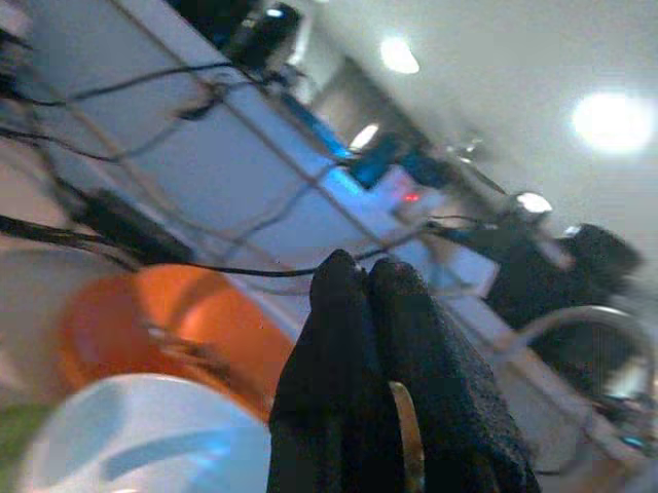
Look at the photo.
Query: Depth to the spot at column 330, row 134, please.
Result: 48.9 cm
Query: What depth does the camera see the spot at column 343, row 211 at?
Result: 54.4 cm
Query: Distance to the spot at column 165, row 95 exceeds distance to the spot at column 365, row 370 by how much?
Result: 42.3 cm
Query: The spot at column 117, row 167 vs the spot at column 304, row 374: is the first one nearer the camera? (yes/no)
Result: no
Query: At what distance from the camera does the spot at column 214, row 258 appear?
Result: 53.2 cm
Query: Determine the distance from the spot at column 365, row 370 to the spot at column 214, row 258.
Result: 49.6 cm
Query: Compute the norm of the vector from the spot at column 343, row 211 to the spot at column 165, row 95.
Result: 25.6 cm
